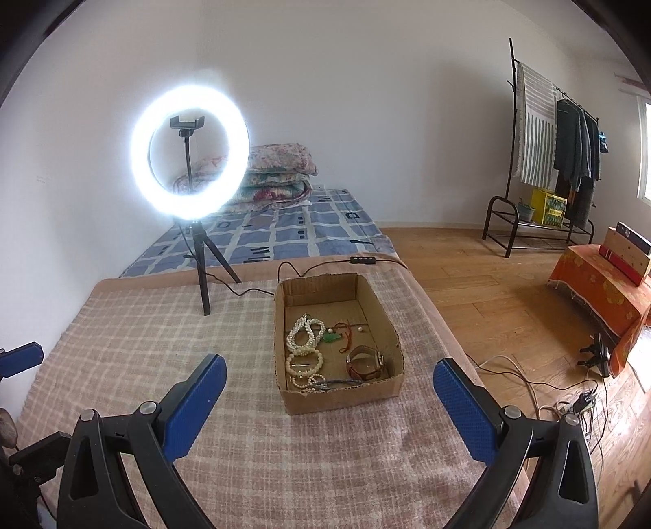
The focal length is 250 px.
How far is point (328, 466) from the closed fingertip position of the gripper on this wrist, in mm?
220

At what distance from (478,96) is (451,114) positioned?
1.109ft

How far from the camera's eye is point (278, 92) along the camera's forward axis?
49.08 inches

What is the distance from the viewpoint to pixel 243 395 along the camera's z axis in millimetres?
335

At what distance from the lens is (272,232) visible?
94.9 centimetres

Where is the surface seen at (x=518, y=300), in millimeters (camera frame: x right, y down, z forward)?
(989, 91, 1018)

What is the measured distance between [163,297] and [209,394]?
59.0 cm

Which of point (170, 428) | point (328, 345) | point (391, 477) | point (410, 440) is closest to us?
point (170, 428)

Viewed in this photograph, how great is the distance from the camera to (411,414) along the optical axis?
0.304m

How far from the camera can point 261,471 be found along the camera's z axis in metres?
0.237

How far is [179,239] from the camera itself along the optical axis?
3.077 feet

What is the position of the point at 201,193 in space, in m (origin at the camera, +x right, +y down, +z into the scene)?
(-0.247, -0.176, 0.424)

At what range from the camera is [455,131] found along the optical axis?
4.701 feet

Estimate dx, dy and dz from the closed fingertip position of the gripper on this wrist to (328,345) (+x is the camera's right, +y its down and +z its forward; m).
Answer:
(0.001, 0.069, 0.290)

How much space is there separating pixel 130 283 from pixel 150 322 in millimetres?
259

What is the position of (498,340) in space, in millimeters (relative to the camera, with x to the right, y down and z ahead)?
(683, 230, 816)

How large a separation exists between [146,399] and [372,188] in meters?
1.733

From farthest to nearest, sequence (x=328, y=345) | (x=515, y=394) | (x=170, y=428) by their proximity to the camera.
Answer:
(x=515, y=394)
(x=328, y=345)
(x=170, y=428)

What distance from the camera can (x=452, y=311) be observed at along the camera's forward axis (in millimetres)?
995

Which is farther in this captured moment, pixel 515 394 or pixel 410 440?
pixel 515 394

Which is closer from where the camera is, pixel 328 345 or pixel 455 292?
pixel 328 345

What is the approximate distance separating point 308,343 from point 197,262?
0.987 feet

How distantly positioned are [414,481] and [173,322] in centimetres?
53.3

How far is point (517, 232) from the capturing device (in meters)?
1.770

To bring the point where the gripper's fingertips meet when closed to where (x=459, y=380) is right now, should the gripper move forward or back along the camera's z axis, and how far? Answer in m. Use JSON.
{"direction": "back", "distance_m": 0.045}

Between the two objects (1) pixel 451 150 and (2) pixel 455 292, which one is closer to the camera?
(2) pixel 455 292

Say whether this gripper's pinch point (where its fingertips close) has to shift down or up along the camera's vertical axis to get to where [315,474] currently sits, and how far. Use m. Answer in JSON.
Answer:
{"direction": "down", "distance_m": 0.192}
